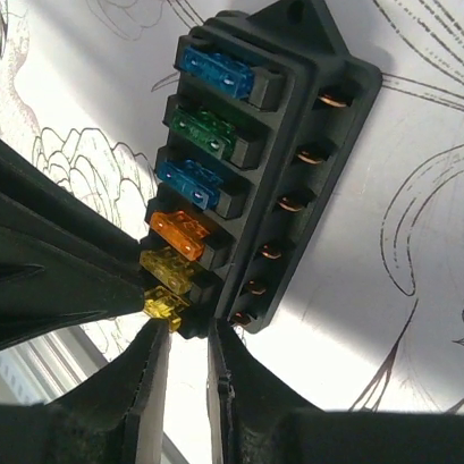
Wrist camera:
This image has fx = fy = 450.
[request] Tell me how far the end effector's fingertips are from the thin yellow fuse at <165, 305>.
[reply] The fingertips are 1.0 cm from the thin yellow fuse at <165, 305>.
